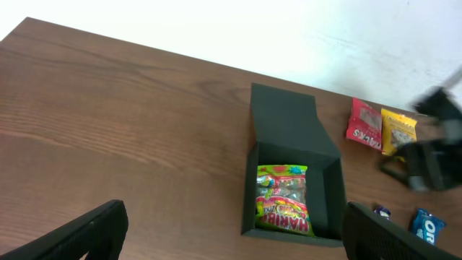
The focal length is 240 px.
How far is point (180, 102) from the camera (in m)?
0.61
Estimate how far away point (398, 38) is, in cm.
60.6
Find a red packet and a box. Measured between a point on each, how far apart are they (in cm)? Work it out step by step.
Red packet: pixel (364, 122), depth ~ 65.9 cm
Box: pixel (294, 141), depth ~ 53.1 cm
Gap in the image plane ~ 23.9 cm
Depth gap = 65.9 - 53.1 = 12.8 cm
Straight-line distance = sqrt(gap in the image plane**2 + depth gap**2) = sqrt(23.9**2 + 12.8**2) = 27.1 cm
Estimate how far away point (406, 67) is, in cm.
66.9
